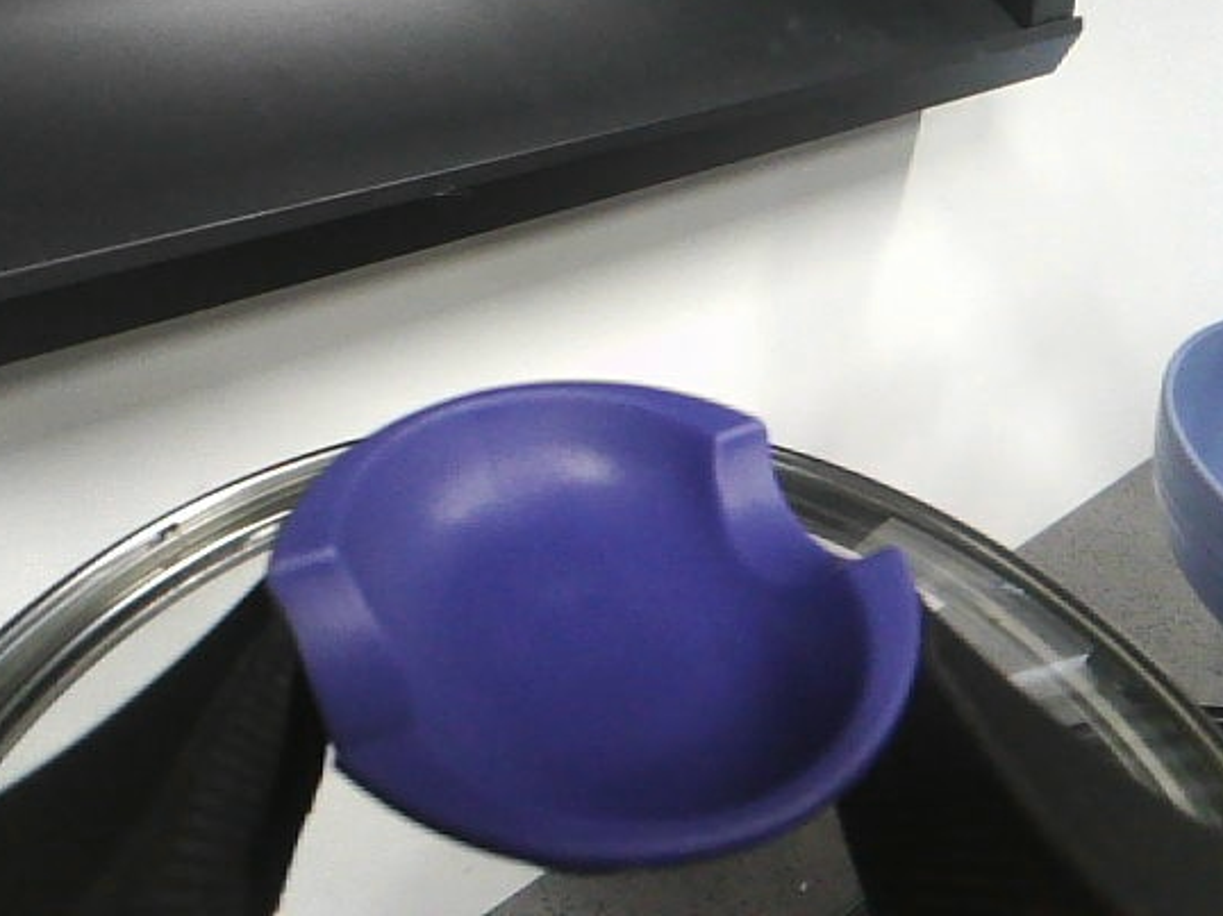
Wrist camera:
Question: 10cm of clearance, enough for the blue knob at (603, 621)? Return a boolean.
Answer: True

